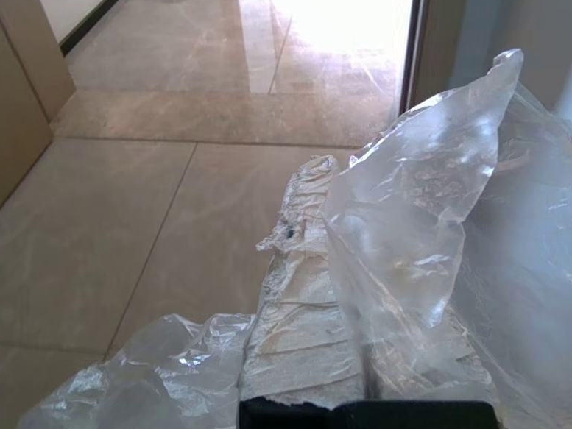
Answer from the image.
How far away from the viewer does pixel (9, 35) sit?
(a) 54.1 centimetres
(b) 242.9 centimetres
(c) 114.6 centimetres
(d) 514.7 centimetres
(c) 114.6 centimetres
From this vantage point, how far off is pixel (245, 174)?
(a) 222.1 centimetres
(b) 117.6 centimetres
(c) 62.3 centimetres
(b) 117.6 centimetres
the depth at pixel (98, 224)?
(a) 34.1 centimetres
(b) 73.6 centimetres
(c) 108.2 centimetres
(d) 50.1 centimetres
(c) 108.2 centimetres
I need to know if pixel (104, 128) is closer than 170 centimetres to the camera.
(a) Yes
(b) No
(a) Yes
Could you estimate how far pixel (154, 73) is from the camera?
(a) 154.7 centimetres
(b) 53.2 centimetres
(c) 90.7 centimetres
(a) 154.7 centimetres
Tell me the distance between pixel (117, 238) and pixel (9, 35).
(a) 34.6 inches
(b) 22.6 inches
(b) 22.6 inches
